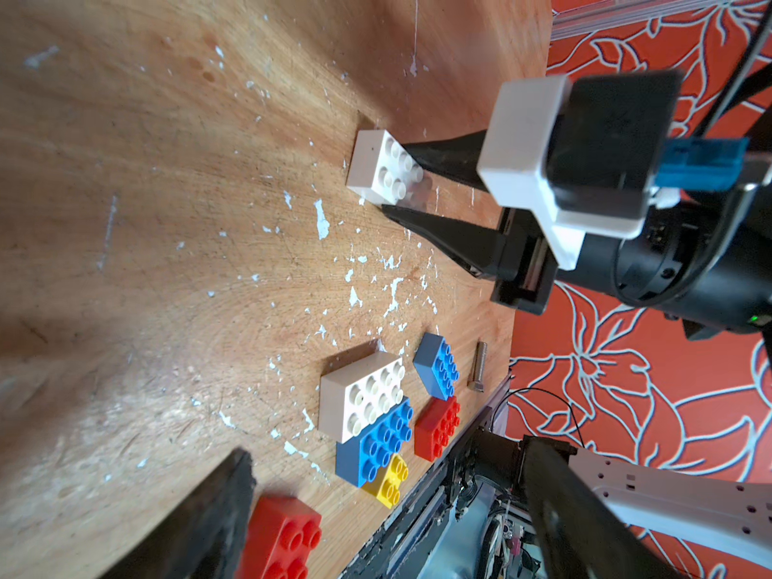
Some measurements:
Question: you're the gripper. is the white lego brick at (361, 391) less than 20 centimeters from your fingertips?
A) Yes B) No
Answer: A) Yes

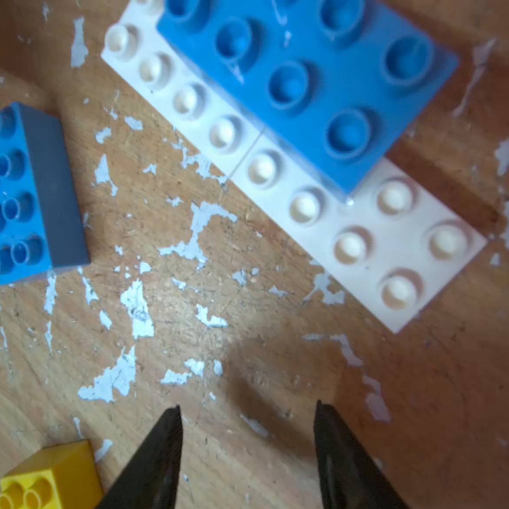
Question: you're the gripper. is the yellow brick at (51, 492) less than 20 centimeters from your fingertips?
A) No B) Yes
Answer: B) Yes

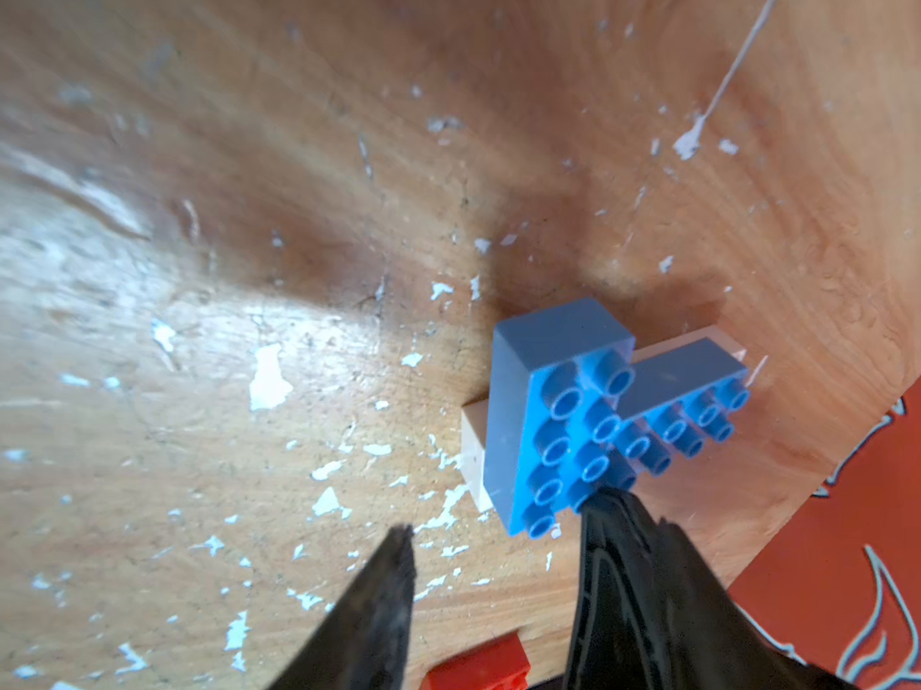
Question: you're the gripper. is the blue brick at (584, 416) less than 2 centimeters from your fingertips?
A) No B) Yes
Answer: A) No

